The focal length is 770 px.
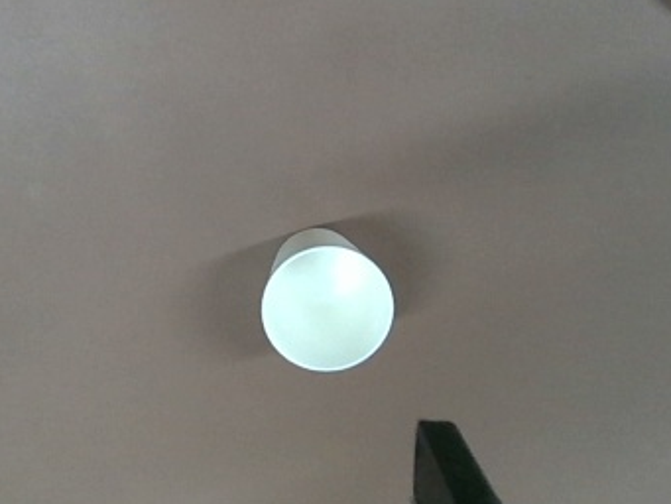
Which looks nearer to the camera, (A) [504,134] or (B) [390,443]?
(A) [504,134]

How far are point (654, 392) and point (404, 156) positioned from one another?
0.25 m

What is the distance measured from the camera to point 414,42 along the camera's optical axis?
49.7 centimetres

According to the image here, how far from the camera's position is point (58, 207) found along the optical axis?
50.3 centimetres

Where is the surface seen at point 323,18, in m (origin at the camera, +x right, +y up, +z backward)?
(-0.008, 0.151, -0.486)

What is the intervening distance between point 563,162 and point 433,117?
0.09 m

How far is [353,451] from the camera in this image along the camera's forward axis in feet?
1.89

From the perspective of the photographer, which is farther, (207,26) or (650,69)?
(650,69)

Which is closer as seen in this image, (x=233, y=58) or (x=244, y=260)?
(x=233, y=58)

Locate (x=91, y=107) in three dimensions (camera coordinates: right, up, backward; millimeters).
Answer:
(-162, 96, -486)

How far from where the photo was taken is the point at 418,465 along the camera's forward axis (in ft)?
0.52

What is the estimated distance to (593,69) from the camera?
1.686 ft

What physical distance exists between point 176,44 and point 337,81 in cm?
10.9

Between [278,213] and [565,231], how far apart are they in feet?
0.64

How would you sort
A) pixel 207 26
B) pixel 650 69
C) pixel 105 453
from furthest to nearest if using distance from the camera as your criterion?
1. pixel 105 453
2. pixel 650 69
3. pixel 207 26

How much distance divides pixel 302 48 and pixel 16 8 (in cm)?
18.9

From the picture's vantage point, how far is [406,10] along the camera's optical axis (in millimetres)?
490

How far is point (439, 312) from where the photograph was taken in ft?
1.81

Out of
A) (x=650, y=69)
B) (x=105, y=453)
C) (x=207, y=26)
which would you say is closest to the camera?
(x=207, y=26)

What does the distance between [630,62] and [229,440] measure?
379mm

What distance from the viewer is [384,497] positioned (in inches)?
23.21

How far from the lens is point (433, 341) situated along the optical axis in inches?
21.97

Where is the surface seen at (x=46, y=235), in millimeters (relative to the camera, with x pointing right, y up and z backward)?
(-199, 11, -508)
